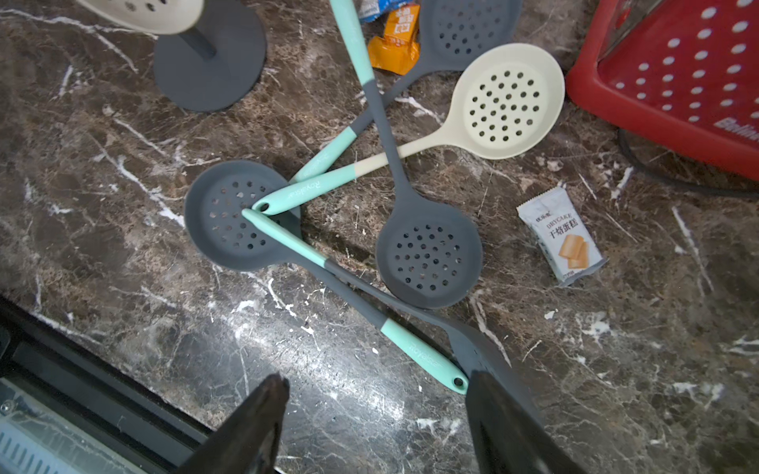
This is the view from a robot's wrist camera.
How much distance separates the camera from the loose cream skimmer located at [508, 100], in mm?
About 276 mm.
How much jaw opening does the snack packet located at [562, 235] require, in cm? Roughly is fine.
About 5 cm.
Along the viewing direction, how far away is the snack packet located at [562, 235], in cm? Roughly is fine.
About 26 cm.
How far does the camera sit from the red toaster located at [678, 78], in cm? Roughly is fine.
About 22 cm.
